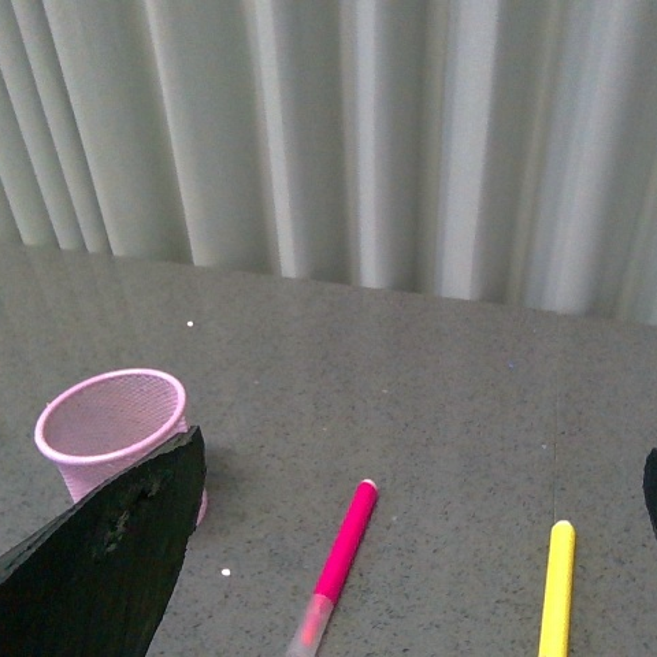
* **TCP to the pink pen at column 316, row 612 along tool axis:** 12.0 cm
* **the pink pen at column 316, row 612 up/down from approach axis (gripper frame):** 23.4 cm down
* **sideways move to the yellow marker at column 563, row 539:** 11.2 cm to the right
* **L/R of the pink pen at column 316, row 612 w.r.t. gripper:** left
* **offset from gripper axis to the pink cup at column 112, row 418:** 20.0 cm to the left; 17.4 cm down
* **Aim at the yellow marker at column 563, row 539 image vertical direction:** down
